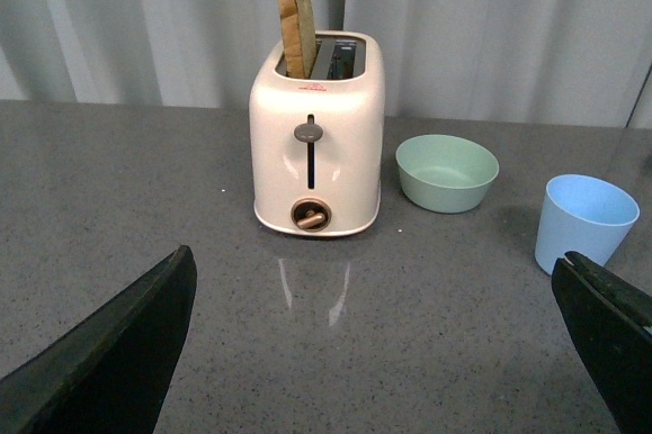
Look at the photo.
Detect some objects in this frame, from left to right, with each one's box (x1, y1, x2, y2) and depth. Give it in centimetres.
cream toaster: [249, 31, 385, 236], 38.2 cm
green bowl: [396, 135, 499, 214], 58.3 cm
blue cup: [535, 174, 640, 274], 44.6 cm

